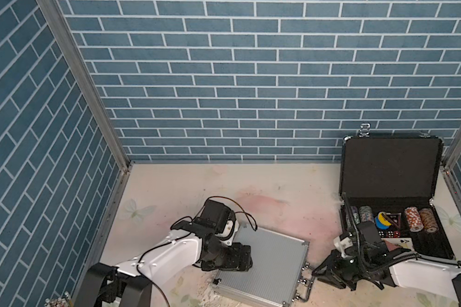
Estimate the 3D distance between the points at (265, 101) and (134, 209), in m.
0.545
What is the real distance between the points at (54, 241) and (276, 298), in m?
0.588
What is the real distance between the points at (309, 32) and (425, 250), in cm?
69.8
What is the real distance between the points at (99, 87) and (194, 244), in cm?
69.0
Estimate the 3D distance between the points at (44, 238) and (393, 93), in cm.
104.5
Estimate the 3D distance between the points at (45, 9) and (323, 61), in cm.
71.6
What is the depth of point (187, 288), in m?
0.929
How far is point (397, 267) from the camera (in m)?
0.661
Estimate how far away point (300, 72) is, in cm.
99.6
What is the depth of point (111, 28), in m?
0.898
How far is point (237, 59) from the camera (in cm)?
97.0
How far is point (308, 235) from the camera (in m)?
1.040
